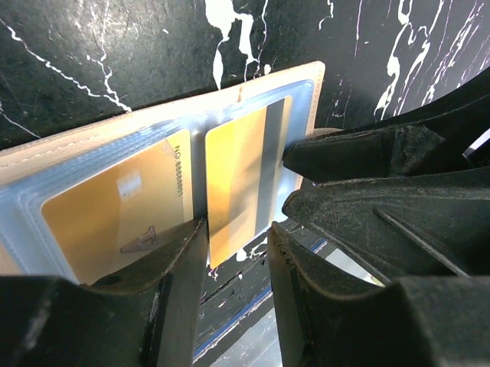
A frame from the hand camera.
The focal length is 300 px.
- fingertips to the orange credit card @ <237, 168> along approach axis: 0.014 meters.
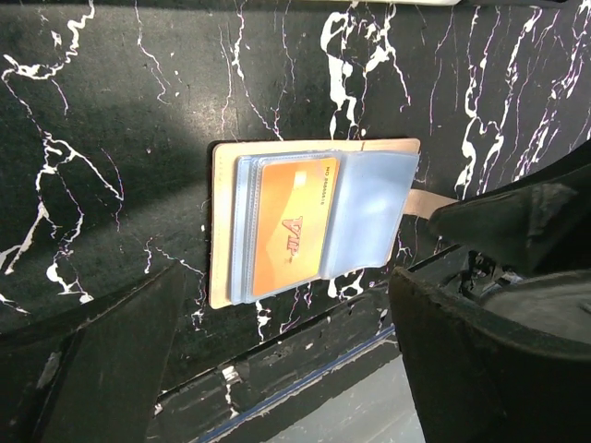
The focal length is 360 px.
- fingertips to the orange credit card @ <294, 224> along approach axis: 0.061 meters.
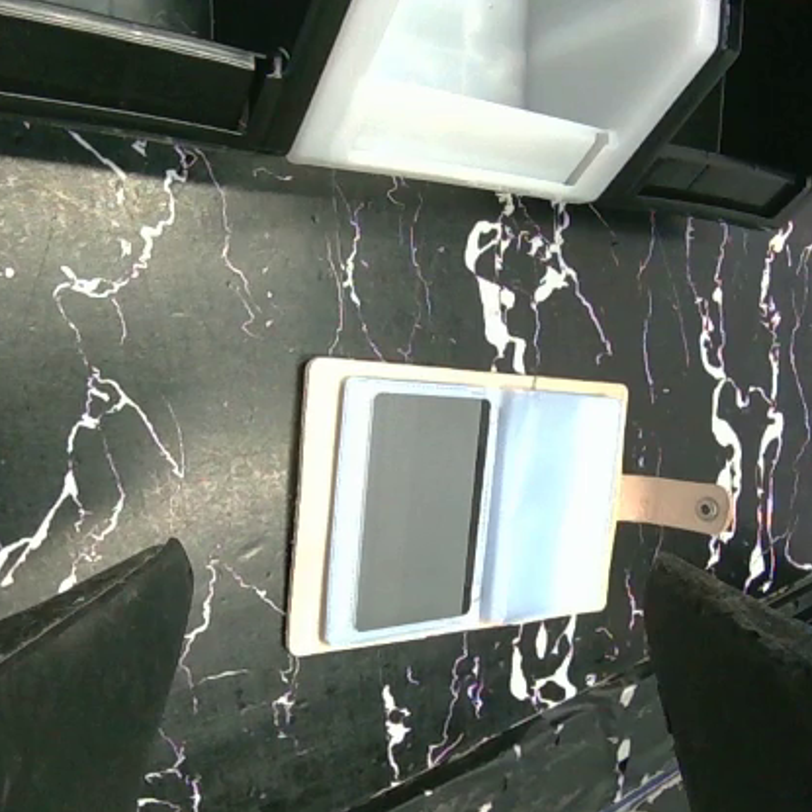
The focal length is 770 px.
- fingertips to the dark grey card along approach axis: 0.087 meters.
